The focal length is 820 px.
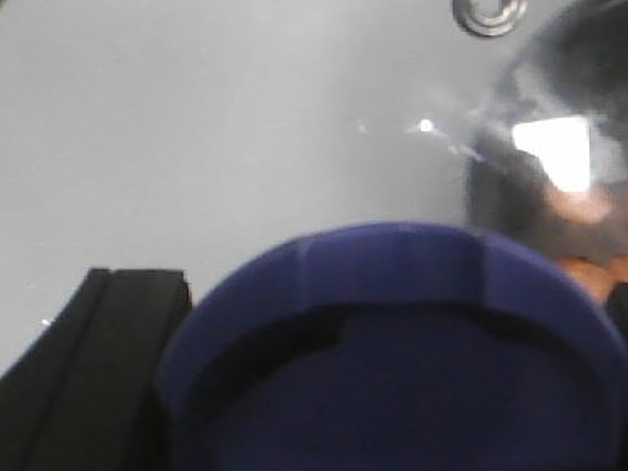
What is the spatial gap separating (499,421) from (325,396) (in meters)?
0.019

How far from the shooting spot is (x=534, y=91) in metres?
0.278

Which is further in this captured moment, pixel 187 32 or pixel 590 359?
pixel 187 32

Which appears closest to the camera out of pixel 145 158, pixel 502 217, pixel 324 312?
pixel 324 312

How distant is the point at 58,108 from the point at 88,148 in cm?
1.8

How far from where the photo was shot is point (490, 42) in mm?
293

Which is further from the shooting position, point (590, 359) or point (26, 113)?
point (26, 113)

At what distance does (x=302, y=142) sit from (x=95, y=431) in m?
0.224

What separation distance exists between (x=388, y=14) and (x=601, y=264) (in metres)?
0.120

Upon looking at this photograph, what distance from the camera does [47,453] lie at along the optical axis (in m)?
0.083

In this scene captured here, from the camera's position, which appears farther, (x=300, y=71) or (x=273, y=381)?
(x=300, y=71)

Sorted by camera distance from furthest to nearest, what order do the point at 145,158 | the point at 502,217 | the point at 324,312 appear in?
the point at 145,158 → the point at 502,217 → the point at 324,312

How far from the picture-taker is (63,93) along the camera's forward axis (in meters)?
0.306

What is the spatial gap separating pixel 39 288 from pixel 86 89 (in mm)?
75

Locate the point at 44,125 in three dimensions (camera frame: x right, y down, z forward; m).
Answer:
(-0.097, -0.040, 0.309)

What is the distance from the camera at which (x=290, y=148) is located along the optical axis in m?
0.304

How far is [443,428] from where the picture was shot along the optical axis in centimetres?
9.3

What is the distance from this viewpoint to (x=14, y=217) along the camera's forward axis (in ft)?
1.033

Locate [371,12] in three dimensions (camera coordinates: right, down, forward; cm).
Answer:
(2.0, -8.1, 29.4)

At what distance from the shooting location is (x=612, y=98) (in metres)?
0.272

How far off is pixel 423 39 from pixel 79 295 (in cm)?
21.6

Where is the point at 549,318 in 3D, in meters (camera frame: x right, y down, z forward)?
(0.025, 0.009, 0.087)

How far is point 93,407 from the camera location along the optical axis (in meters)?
0.088
